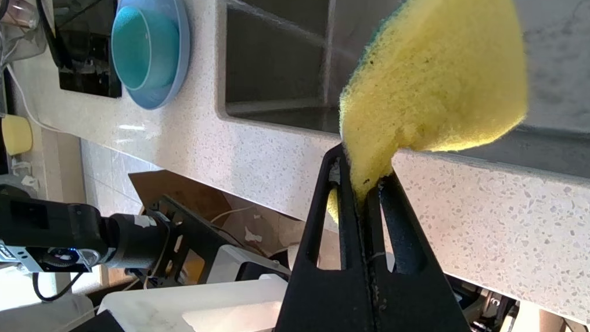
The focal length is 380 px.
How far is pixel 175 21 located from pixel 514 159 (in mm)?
455

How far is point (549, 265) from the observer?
256mm

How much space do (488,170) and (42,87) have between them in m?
1.06

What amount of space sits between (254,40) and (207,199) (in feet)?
4.58

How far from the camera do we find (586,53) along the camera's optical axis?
1.276 ft

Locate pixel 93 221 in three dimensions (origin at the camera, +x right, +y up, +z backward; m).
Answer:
(-0.279, -0.077, -0.532)

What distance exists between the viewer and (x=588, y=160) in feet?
0.98

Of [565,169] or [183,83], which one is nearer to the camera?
[565,169]

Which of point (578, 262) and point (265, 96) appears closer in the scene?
point (578, 262)

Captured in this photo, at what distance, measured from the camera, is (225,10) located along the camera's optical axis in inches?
19.95

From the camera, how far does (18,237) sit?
0.45 m

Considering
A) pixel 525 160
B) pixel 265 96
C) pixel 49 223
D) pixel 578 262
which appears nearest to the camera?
pixel 578 262

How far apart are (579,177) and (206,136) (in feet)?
1.41

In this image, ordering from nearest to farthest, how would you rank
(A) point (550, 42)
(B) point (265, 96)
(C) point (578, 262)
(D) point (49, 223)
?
1. (C) point (578, 262)
2. (A) point (550, 42)
3. (D) point (49, 223)
4. (B) point (265, 96)

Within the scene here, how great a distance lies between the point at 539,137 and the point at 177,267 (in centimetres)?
54.9

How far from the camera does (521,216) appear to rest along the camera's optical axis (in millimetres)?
267

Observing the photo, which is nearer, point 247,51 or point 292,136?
point 292,136

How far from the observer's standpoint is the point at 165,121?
599mm

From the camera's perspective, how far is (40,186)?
1.19 metres

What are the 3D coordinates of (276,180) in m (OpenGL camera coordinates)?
(-0.023, -0.017, -0.444)

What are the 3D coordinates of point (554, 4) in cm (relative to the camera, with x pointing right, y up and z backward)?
(29.6, 18.4, -40.9)

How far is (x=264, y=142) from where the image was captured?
451 millimetres

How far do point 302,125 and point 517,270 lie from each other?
27.1cm
